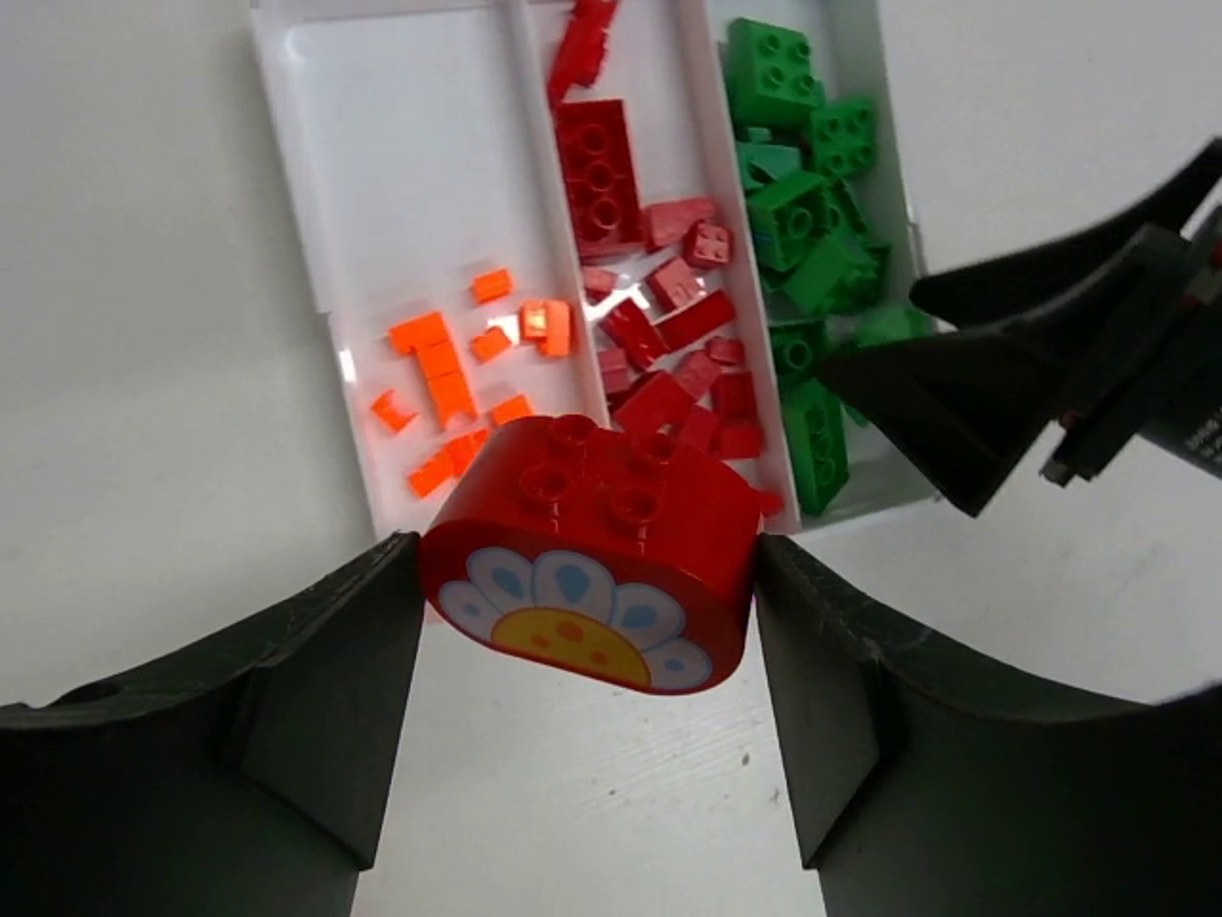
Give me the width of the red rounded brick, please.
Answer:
The span of the red rounded brick from edge to edge is 0.057 metres.
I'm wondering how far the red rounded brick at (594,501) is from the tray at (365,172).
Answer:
Taking depth into account, the tray and the red rounded brick are 0.257 metres apart.
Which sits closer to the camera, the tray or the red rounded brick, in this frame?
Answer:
Of the tray and the red rounded brick, the one in front from the camera's view is the red rounded brick.
